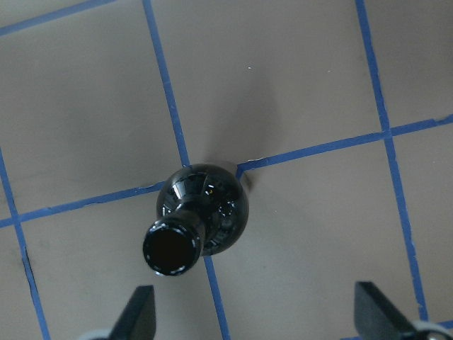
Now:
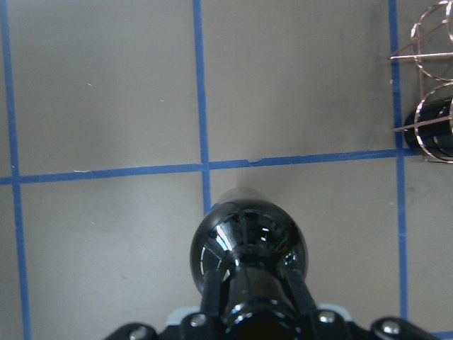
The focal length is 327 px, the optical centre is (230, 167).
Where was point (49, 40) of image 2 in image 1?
[201, 31]
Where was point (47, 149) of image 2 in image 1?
[215, 143]
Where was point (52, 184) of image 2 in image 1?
hidden
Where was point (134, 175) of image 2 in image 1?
[311, 155]
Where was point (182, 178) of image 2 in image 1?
[363, 150]
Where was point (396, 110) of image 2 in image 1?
out of view
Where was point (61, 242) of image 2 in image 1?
[244, 237]
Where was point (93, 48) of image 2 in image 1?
[248, 30]
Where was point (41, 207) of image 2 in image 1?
hidden
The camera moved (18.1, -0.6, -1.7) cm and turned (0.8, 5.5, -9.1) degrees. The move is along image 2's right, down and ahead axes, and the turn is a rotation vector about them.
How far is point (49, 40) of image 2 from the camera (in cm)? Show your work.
In image 1: (201, 31)
Lens distortion: small
With the camera's turn undone = (201, 31) rotated by (-0.8, -5.5, 9.1) degrees = (191, 30)
Shift in x = 191 - 49 = 142 px
Pixels from centre = 191 - 230 = -39 px
Depth = (focal length * move right - pixels from centre * move ahead) / shift = (327 * 18.1 - (-39) * (-1.7)) / 142 = (5918.7 - 66.3) / 142 = 5852.4 / 142 = 41.2 cm
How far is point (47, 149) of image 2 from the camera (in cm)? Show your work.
In image 1: (215, 143)
Lens distortion: small
With the camera's turn undone = (215, 143) rotated by (-0.8, -5.5, 9.1) degrees = (187, 143)
Shift in x = 187 - 47 = 140 px
Pixels from centre = 187 - 230 = -43 px
Depth = (focal length * move right - pixels from centre * move ahead) / shift = (327 * 18.1 - (-43) * (-1.7)) / 140 = (5918.7 - 73.1) / 140 = 5845.6 / 140 = 41.8 cm
